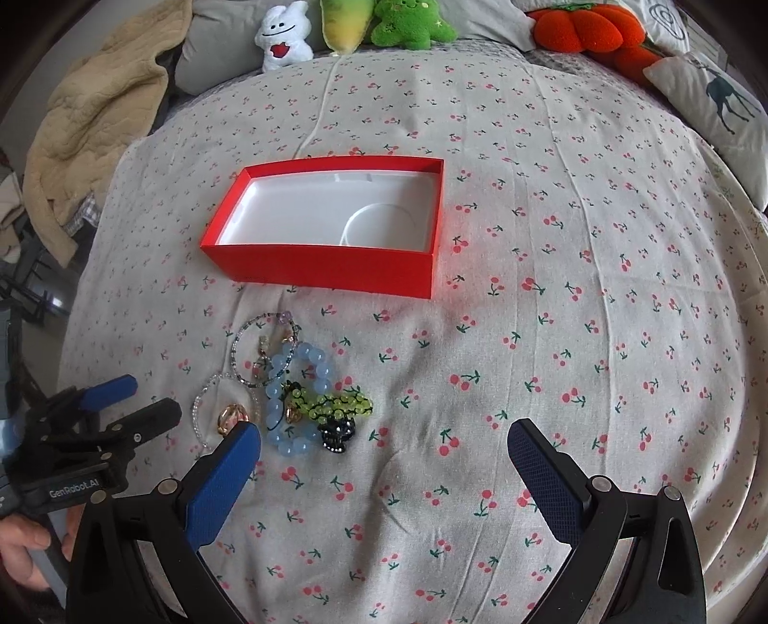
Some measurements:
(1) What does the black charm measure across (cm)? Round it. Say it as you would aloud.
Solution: Two centimetres
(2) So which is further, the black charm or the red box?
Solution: The red box
